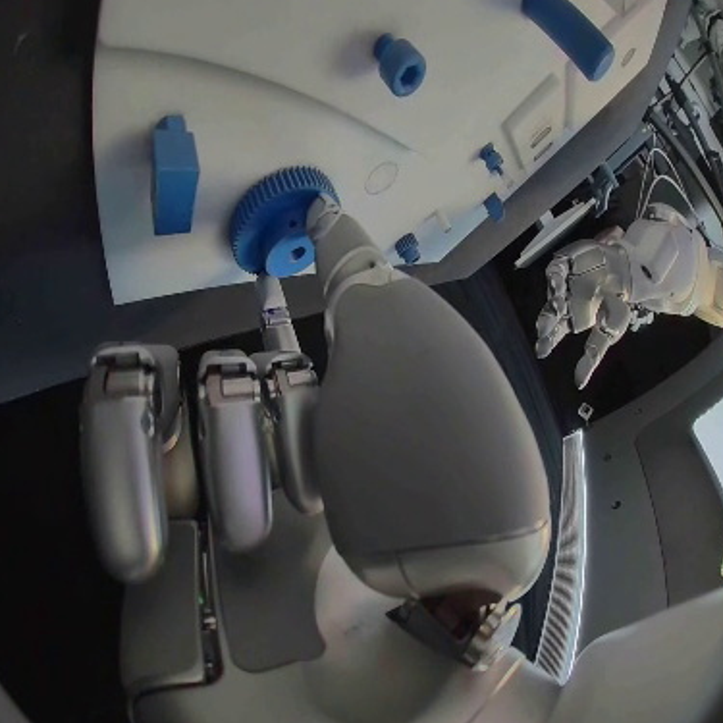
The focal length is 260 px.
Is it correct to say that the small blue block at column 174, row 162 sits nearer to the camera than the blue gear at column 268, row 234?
yes
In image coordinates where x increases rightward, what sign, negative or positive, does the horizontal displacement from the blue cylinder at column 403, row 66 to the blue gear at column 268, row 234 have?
negative
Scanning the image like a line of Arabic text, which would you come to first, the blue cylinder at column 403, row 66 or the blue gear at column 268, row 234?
the blue cylinder
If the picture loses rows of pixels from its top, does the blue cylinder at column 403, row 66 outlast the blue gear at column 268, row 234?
no
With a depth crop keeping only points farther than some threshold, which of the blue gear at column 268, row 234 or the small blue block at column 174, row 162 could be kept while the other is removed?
the blue gear
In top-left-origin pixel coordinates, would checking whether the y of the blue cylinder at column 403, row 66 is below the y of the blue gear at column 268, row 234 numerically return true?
yes
